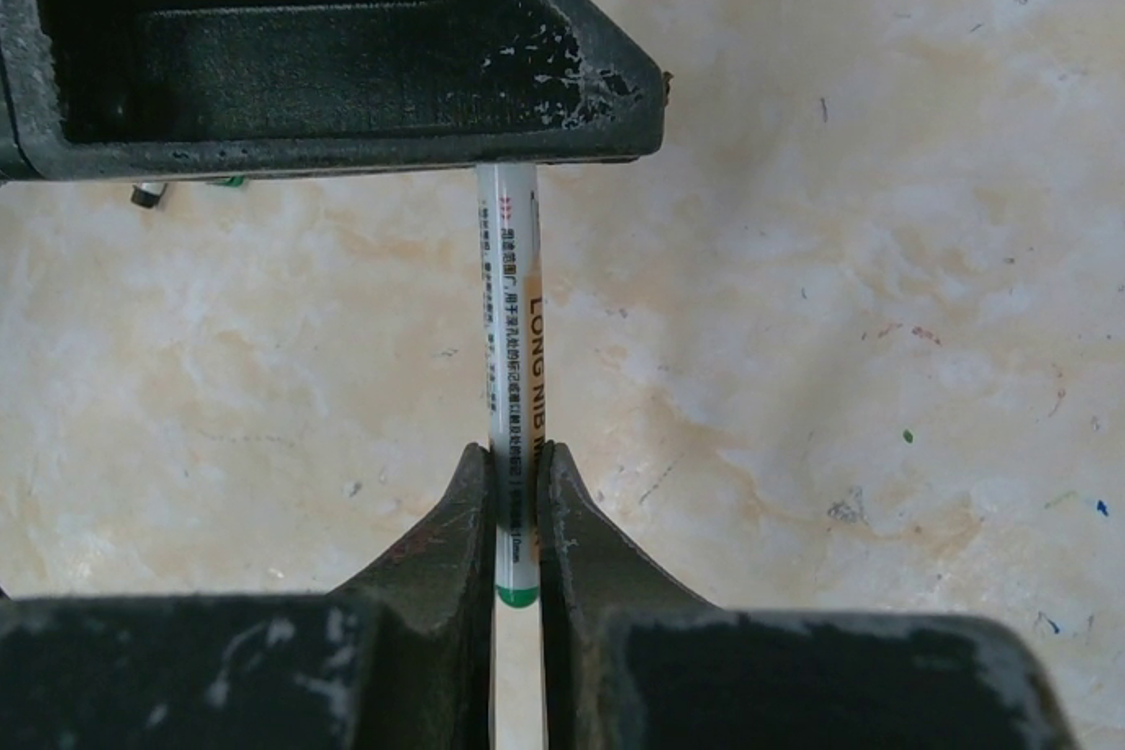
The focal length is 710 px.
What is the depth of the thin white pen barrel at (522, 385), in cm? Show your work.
Actual size ~ 1.0 cm
Opposite edges: (488, 387), (542, 384)
Apparent size = sqrt((542 - 488)**2 + (387 - 384)**2) = 54 px
Distance = focal length * actual size / apparent size = 710 * 1.0 / 54 = 13.1 cm
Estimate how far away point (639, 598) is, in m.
0.075
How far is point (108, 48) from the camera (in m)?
0.091
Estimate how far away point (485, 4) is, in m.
0.098
